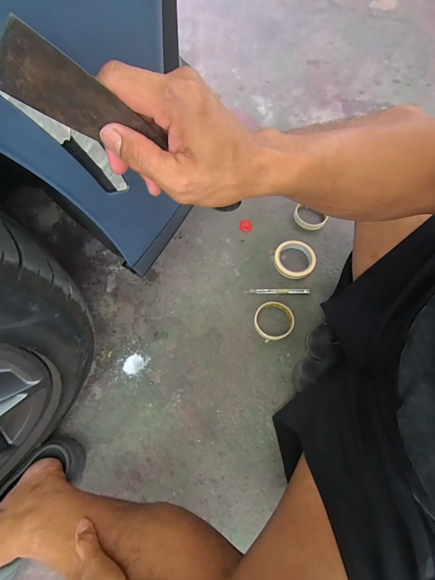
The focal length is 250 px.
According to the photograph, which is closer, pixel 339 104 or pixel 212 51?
pixel 339 104

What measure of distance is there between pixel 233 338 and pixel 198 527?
12.29 inches

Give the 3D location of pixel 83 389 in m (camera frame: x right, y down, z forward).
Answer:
(-0.277, 0.205, 0.522)

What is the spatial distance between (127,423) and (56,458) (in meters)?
0.12

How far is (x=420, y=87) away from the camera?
0.91 metres

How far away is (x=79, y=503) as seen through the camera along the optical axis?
37.7 cm

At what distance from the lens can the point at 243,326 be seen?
1.876 feet

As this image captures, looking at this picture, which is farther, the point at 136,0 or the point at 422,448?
the point at 136,0

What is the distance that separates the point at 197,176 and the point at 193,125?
0.03 meters

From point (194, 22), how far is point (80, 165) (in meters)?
1.28

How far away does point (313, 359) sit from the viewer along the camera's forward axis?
536mm

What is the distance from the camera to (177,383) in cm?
52.7

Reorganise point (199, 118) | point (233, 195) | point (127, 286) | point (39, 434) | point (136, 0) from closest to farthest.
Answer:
point (199, 118) < point (233, 195) < point (136, 0) < point (39, 434) < point (127, 286)

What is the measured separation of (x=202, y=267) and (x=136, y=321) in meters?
0.20

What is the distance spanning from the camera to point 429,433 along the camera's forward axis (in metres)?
0.27

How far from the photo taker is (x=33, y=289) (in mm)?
238

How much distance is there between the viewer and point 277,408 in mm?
507

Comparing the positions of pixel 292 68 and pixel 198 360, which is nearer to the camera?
pixel 198 360

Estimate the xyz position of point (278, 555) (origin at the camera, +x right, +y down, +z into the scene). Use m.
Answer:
(0.065, 0.285, 0.272)

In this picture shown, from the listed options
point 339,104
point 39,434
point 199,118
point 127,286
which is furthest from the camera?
point 339,104

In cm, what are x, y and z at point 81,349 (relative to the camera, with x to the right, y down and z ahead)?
(-19.2, 8.5, 35.8)

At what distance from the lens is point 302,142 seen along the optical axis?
0.699 feet
